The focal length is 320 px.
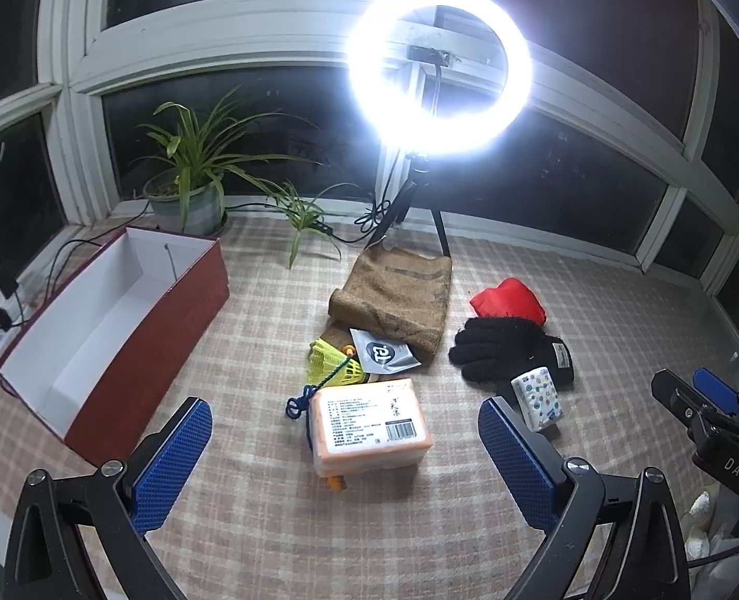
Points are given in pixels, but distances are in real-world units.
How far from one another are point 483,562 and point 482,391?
0.213 m

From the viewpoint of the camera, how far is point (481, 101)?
0.471m

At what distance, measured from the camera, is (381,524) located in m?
0.246

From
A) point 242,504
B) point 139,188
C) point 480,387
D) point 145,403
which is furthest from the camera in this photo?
point 139,188

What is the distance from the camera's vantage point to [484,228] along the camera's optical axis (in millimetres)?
689

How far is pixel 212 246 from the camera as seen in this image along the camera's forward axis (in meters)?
0.357

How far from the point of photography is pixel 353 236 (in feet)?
1.973

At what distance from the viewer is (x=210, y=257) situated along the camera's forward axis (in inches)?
14.03

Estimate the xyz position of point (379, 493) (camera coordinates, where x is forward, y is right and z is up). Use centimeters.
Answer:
(27.1, 1.3, -18.8)

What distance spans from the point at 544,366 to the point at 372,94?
445mm

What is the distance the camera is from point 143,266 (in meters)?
0.425

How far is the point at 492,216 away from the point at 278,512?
0.713 metres

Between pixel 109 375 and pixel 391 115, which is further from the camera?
pixel 391 115

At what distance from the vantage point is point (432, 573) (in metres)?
0.211

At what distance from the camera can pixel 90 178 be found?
476 millimetres

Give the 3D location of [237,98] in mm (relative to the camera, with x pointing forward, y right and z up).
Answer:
(479, -242, 386)

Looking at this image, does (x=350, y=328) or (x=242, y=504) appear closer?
(x=242, y=504)

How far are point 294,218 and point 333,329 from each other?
20.1cm

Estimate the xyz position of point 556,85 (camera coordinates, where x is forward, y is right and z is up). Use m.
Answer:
(0.428, 0.365, 0.408)

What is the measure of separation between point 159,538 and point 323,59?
69.0cm

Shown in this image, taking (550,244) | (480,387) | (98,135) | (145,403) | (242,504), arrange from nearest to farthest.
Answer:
1. (242,504)
2. (145,403)
3. (480,387)
4. (98,135)
5. (550,244)

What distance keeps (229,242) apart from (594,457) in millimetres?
683

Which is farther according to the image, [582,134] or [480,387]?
[582,134]
